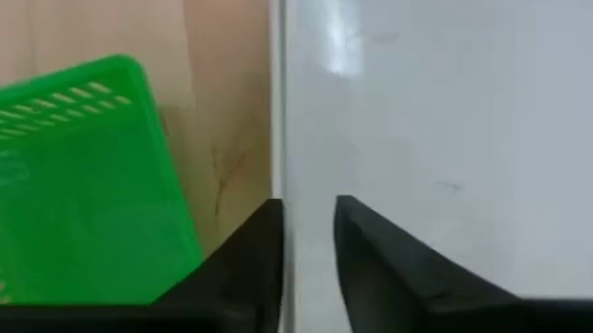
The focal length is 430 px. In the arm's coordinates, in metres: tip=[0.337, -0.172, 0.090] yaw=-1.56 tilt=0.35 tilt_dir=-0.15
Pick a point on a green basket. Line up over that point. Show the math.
Green basket: at (15, 204)
Going straight down, the gripper lands at: (274, 176)
Error right in the picture ~ -0.129 m
Error up in the picture ~ -0.013 m
Picture right, in the arm's axes = (cos(yaw), sin(yaw)) = (cos(-1.56), sin(-1.56)) = (0.011, -1.000)
Picture up, in the arm's axes = (-sin(yaw), cos(yaw)) = (1.000, 0.011)
Move = error right * picture right + error up * picture up = -0.129 * (0.011, -1.000) + (-0.013) * (1.000, 0.011) = (-0.014, 0.129) m
Goal = tip + move = (0.337, -0.172) + (-0.014, 0.129) = (0.323, -0.043) m
Distance to move = sqrt((-0.014)**2 + 0.129**2) = 0.130 m
Lined up to begin with (within 0.02 m)? 0.130 >= 0.02, so no
